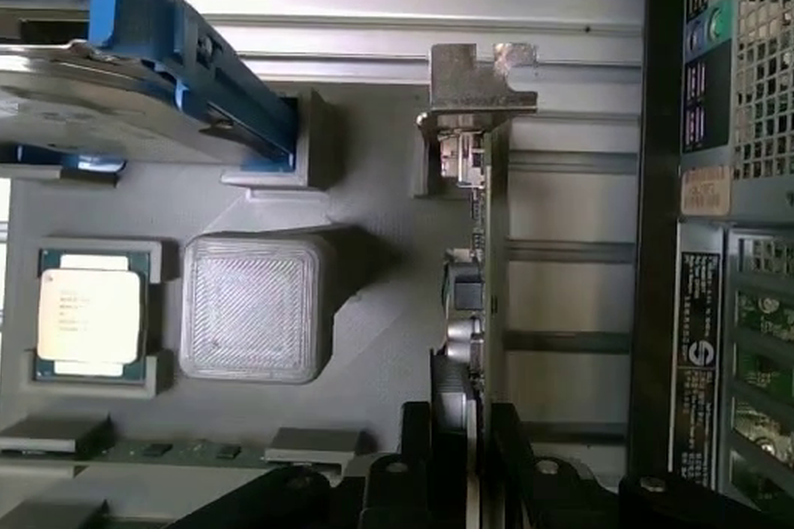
Input: Which is farther out, the hard drive or the chip?
Output: chip
Input: how far away is the grey ribbed block from the camera in this shot
I need it in centimeters. Number only.
Output: 11.3
Input: I want to know how far the case is from the camera. I need it in centimeters. Number only.
Output: 17.0
Input: At what distance from the camera does the tray appear in centimeters? Number only.
Output: 25.2
Input: Any idea how wide the grey ribbed block is in centimeters? Number only.
Output: 2.9
